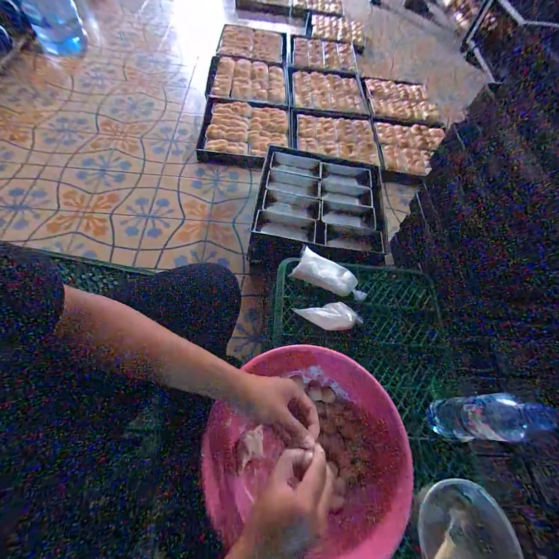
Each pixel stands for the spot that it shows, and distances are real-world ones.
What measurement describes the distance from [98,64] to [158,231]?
4.587ft

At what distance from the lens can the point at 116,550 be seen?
27.5cm

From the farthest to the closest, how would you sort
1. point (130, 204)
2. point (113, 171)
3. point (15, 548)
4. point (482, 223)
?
point (113, 171) > point (130, 204) > point (482, 223) > point (15, 548)

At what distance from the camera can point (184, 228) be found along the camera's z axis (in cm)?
111.3

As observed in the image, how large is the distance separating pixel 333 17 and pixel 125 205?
226.4 centimetres

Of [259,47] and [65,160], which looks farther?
[259,47]

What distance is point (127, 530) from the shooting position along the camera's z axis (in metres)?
0.288

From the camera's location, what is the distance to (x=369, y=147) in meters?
1.329

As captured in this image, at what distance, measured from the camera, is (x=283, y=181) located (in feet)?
3.396

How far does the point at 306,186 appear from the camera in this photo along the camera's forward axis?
103.5 cm

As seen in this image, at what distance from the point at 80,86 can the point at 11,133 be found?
1.909 ft

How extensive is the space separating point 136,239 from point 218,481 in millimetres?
1011

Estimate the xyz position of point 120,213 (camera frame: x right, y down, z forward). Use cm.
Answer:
(-67.8, -28.3, 114.6)

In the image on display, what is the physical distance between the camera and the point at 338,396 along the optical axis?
1.663 feet

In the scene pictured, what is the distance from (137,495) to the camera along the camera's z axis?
12.25 inches

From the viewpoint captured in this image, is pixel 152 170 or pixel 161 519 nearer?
pixel 161 519

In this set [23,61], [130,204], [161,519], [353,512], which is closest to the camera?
[161,519]

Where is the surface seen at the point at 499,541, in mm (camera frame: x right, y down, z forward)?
(344, 411, 421)

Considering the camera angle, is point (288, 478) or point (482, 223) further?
point (482, 223)

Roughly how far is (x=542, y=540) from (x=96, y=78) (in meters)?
2.599

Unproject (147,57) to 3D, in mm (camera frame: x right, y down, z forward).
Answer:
(-881, -1480, 1791)

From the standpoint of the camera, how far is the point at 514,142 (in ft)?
2.235

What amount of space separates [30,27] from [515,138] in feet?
8.892
